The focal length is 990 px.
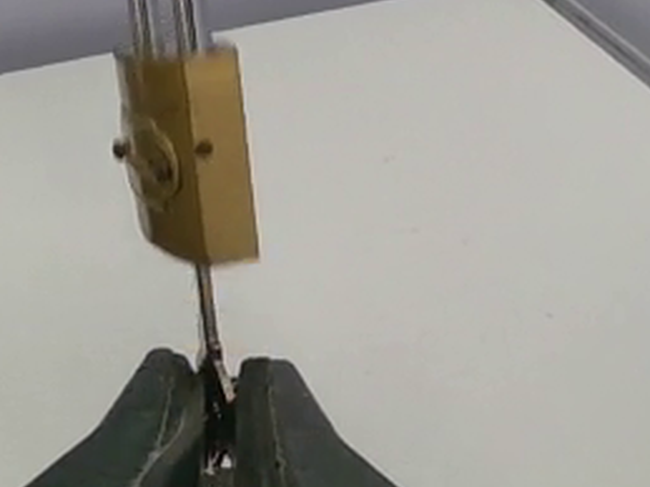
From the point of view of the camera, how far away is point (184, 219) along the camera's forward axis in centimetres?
12.4

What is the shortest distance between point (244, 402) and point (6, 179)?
565 mm

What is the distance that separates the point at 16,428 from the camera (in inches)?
19.68

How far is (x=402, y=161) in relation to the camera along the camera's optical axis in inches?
27.55

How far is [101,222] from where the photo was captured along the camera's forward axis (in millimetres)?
621

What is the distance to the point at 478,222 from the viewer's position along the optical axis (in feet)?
2.17

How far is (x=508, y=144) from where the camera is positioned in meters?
0.73

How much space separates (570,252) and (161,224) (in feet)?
1.80

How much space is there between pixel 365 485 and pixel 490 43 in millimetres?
769

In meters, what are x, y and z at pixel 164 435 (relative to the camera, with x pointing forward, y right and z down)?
(0.104, -0.017, 0.021)

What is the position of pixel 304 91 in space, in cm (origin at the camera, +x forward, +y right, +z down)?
(75.1, -1.6, -11.5)

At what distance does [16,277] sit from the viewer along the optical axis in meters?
0.58

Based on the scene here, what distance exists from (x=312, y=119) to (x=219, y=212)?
0.61 meters

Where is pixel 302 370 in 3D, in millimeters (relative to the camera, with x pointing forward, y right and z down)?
(550, -13, 71)

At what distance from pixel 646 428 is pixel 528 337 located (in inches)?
3.23

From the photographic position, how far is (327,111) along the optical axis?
2.409 ft

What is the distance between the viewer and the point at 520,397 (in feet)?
1.82
